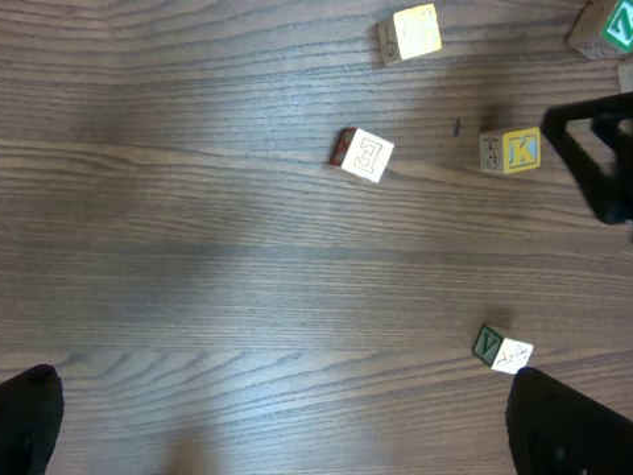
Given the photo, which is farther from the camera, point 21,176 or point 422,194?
point 422,194

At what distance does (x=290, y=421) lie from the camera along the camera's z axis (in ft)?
1.240

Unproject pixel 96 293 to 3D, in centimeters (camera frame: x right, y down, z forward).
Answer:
(-16.8, 4.3, 31.3)

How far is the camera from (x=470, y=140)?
1.157 ft

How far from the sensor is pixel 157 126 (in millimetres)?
295

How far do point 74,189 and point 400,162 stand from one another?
0.245m

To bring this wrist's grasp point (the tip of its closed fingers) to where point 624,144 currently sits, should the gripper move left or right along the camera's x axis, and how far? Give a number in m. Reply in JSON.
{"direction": "right", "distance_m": 0.187}

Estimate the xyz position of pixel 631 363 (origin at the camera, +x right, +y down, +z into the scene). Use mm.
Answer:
(309, 125, 448)

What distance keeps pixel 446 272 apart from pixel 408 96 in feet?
0.490

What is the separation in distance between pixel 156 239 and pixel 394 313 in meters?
0.207

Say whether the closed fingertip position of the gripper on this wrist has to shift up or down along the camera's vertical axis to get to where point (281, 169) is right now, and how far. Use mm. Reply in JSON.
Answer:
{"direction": "up", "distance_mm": 85}

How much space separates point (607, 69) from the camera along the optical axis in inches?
14.37

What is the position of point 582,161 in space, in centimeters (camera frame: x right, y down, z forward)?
(14.1, -4.0, 24.0)

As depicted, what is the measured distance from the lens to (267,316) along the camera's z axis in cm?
34.9

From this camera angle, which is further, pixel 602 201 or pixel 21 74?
pixel 21 74

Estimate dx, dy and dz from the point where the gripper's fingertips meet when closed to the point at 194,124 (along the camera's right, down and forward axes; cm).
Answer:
(-7.8, -11.5, 20.6)

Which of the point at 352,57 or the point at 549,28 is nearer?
the point at 352,57

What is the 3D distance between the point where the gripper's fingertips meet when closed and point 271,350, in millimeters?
271

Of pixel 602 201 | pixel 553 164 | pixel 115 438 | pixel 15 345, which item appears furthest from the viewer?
pixel 553 164

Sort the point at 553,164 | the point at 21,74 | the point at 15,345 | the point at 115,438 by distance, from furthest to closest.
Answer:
the point at 553,164 → the point at 115,438 → the point at 15,345 → the point at 21,74

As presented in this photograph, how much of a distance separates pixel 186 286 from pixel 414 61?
0.244 meters

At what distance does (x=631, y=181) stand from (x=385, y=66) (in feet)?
0.586

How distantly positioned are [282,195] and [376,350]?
0.527ft

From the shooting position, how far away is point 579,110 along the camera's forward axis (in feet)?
0.800

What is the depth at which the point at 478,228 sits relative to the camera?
0.373m

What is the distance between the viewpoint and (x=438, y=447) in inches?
16.59

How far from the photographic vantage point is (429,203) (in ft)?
1.173
